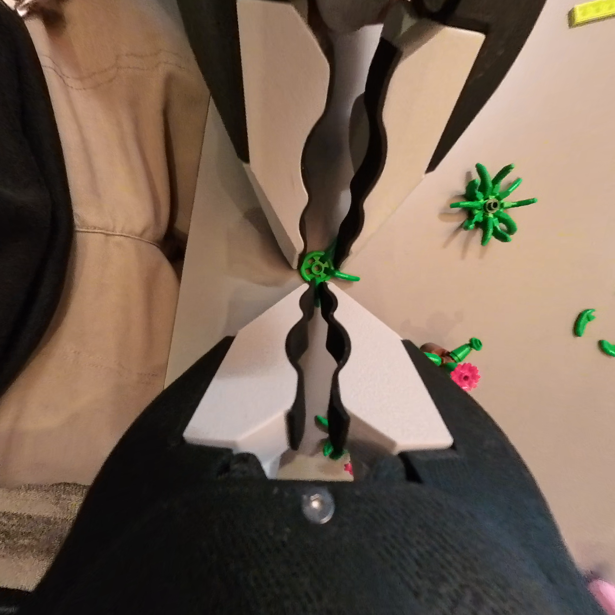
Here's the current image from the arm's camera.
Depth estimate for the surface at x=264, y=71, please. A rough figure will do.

0.08 m, roughly.

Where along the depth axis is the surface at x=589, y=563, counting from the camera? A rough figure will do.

I'd estimate 0.21 m.

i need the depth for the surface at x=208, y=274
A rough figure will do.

Approximately 0.16 m.

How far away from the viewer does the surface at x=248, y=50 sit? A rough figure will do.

Estimated at 0.08 m.

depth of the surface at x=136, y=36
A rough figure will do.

The camera is 0.17 m from the surface at x=136, y=36.

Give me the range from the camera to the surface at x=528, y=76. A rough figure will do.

That's 0.15 m.

